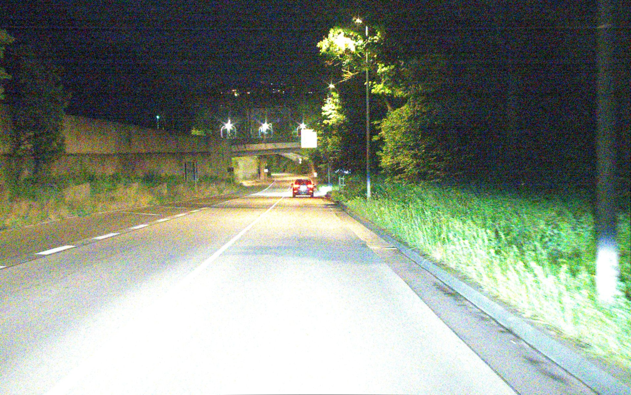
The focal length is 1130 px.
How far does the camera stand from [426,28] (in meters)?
34.3

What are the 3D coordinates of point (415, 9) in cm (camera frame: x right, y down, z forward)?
(296, -528, 3249)

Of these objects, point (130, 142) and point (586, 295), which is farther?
point (130, 142)

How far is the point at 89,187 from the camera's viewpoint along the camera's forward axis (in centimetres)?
5008

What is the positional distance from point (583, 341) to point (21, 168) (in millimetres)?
38144

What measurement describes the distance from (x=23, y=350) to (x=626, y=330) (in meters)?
5.18

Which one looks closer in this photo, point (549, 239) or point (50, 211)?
point (549, 239)

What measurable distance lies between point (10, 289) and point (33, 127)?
31.2m

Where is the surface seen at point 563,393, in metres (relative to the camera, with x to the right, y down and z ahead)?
(1.82, 1.44, 8.21)

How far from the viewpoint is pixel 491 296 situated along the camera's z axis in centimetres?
1333

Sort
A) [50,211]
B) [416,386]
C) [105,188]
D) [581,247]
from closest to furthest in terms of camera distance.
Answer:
[416,386], [581,247], [50,211], [105,188]

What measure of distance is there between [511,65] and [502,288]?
50.8 feet

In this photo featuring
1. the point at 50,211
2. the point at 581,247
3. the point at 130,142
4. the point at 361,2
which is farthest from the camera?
the point at 130,142

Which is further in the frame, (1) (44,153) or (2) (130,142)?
(2) (130,142)

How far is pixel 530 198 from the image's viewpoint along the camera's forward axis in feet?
75.9

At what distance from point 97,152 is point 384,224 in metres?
32.3

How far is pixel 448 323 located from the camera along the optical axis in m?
12.1

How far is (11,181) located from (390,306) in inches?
1013

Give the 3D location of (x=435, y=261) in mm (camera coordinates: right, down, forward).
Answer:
(2054, 1127, 18928)

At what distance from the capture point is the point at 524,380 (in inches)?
338

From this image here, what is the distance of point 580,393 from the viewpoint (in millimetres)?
8172

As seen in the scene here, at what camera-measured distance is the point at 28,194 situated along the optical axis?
134 ft

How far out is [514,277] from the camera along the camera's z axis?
43.8ft
